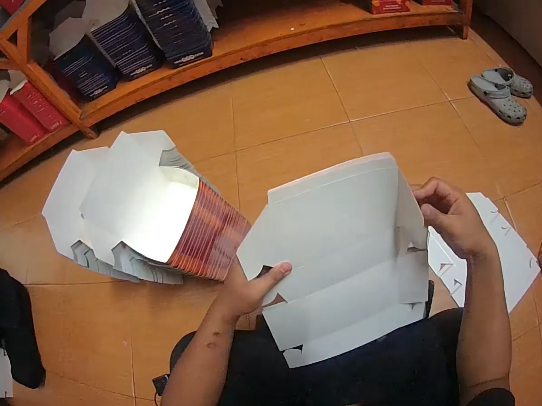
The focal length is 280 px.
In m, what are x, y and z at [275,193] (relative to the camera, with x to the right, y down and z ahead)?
(0.005, -0.010, 0.322)

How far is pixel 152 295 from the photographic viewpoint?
786 millimetres

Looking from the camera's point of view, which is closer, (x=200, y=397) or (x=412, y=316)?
(x=200, y=397)

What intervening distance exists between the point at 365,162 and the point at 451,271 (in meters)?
0.505

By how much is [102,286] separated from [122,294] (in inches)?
4.50

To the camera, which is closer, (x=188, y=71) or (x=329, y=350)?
(x=329, y=350)

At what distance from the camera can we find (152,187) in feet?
1.745

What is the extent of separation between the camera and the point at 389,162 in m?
0.325

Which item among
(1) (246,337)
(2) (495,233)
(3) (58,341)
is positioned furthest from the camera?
(3) (58,341)

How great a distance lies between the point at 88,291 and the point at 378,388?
976 millimetres

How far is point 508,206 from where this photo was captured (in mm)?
608

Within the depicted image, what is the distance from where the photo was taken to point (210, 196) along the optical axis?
1.792 ft

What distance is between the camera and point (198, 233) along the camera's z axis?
1.739 ft

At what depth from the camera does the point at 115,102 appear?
3.778 feet

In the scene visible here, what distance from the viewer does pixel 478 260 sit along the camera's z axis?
0.295 meters

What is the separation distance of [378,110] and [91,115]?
1.335 meters

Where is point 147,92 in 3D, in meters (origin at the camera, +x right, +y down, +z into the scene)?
(-0.548, -0.492, 1.088)

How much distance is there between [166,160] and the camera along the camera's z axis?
0.550m

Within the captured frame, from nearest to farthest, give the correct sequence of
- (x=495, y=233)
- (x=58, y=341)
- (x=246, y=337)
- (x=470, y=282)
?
(x=470, y=282) < (x=246, y=337) < (x=495, y=233) < (x=58, y=341)

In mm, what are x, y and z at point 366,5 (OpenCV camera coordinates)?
(403, -791, 874)

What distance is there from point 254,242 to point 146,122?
1074mm

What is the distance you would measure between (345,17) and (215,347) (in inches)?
45.76

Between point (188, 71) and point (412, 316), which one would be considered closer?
point (412, 316)
